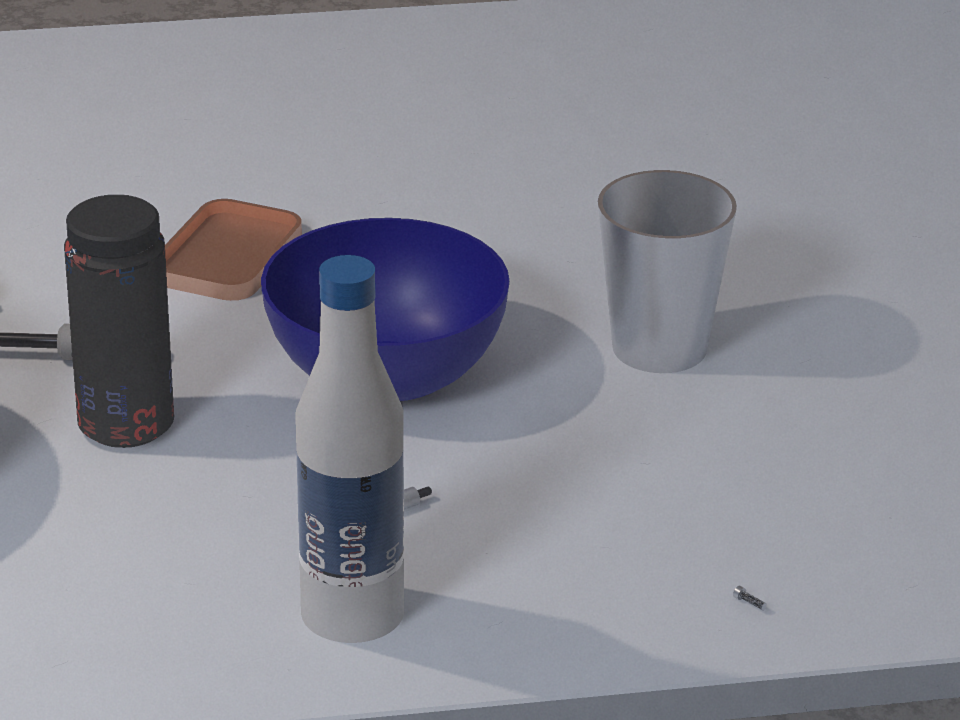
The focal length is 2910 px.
- farther from lens, the cup at (664, 265) or the bottle at (350, 469): the cup
- camera range to the bolt at (748, 597): 1.7 metres
- the spot at pixel (699, 346) camera range: 1.9 metres
- the jar at (119, 320) ↔ the cup at (664, 265) distance: 0.3 metres
- range to the jar at (119, 320): 1.8 metres
- camera range to the spot at pixel (438, 245): 1.9 metres
